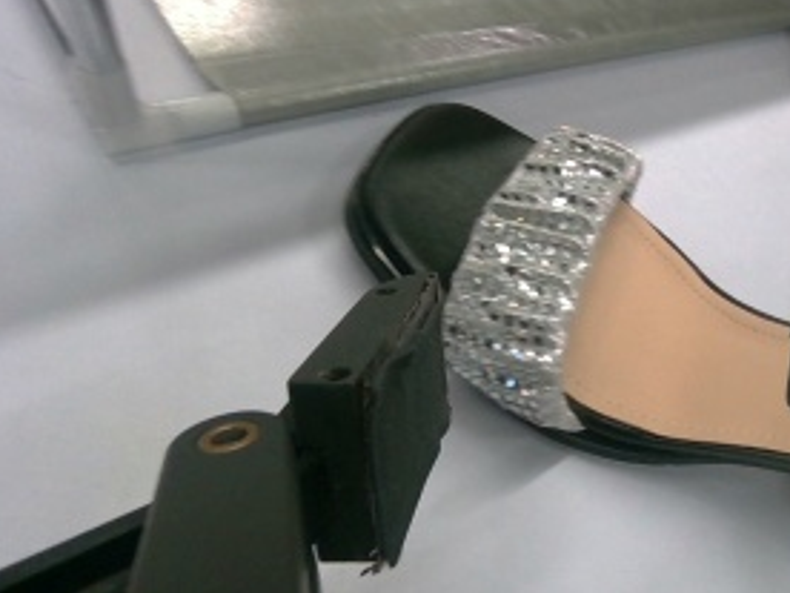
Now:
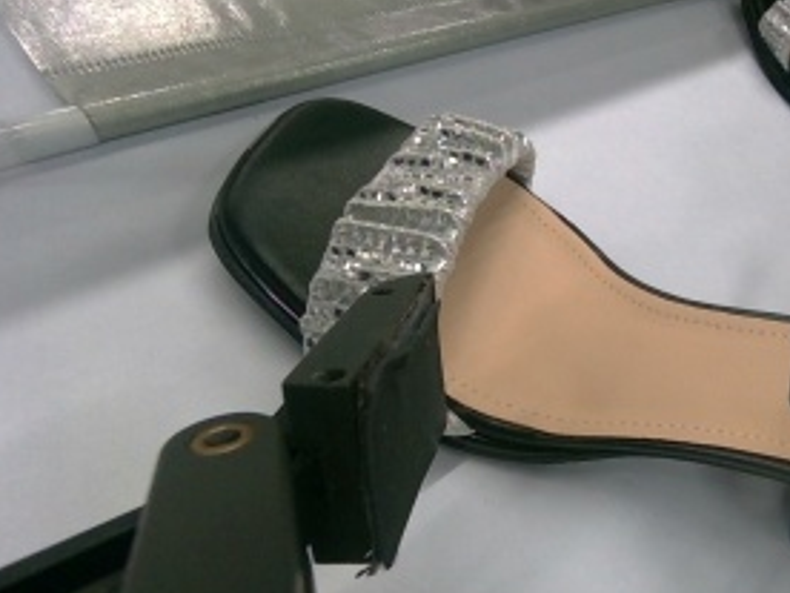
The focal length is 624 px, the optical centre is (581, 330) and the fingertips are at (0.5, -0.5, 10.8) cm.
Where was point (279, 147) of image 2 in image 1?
[408, 145]
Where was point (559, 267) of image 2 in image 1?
[660, 279]
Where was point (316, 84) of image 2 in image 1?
[434, 88]
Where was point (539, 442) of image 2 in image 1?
[644, 443]
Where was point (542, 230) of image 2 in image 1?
[643, 243]
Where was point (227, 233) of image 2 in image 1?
[363, 221]
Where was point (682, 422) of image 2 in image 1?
[763, 430]
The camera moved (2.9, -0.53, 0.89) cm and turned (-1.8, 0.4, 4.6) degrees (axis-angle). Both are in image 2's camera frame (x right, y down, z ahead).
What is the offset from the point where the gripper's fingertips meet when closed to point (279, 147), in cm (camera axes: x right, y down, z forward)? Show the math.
Match in image 1: (408, 145)
Lens distortion: small
Corrected for the turn = (408, 145) rotated by (1.8, -0.4, -4.6) degrees = (386, 138)
Disparity in x = 386 - 279 = 107 px
Pixels from centre = 386 - 581 = -195 px
Depth = (focal length * move right - pixels from centre * move ahead) / disparity = (624 * 2.9 - (-195) * 0.89) / 107 = (1809.6 - (-173.55)) / 107 = 1983.15 / 107 = 18.5 cm
Right of the camera = (x - centre x) * depth / focal length = (279 - 581) * 18.5 / 624 = -9.0 cm
Down from the camera = (y - centre y) * depth / focal length = (147 - 330) * 18.5 / 624 = -5.4 cm
From the fingertips = (right, down, depth) - fingertips = (-9.0, -5.4, 18.5) - (0.5, -0.5, 10.8) = (-9.5, -4.9, 7.7) cm
Between the fingers? no
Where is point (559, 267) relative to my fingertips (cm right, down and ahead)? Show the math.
Match in image 1: (660, 279)
Lens distortion: small
Corrected for the turn = (660, 279) rotated by (1.8, -0.4, -4.6) degrees = (651, 253)
Disparity in x = 651 - 559 = 92 px
Pixels from centre = 651 - 581 = 70 px
Depth = (focal length * move right - pixels from centre * move ahead) / disparity = (624 * 2.9 - 70 * 0.89) / 92 = (1809.6 - 62.3) / 92 = 1747.3 / 92 = 19.0 cm
Right of the camera = (x - centre x) * depth / focal length = (559 - 581) * 19.0 / 624 = -0.7 cm
Down from the camera = (y - centre y) * depth / focal length = (267 - 330) * 19.0 / 624 = -1.9 cm
From the fingertips = (right, down, depth) - fingertips = (-0.7, -1.9, 19.0) - (0.5, -0.5, 10.8) = (-1.2, -1.4, 8.2) cm
Between the fingers? no
